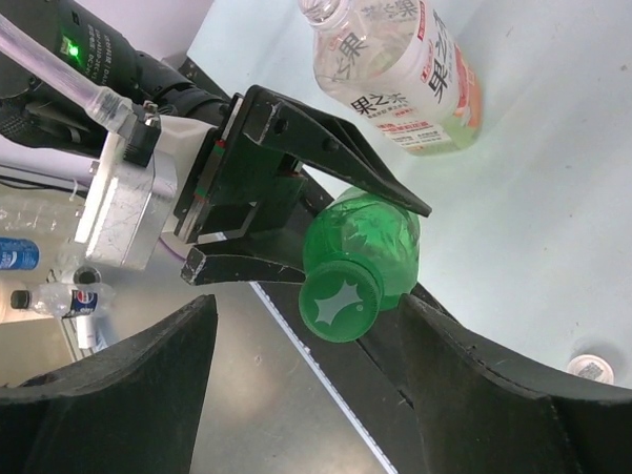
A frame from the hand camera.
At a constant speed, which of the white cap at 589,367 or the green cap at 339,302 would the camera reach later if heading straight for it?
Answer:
The white cap.
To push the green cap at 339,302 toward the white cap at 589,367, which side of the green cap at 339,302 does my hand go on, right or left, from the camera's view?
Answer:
Left.
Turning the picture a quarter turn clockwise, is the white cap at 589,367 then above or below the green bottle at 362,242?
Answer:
Below.
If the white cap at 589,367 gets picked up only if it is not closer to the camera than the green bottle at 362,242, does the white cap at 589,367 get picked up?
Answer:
Yes.
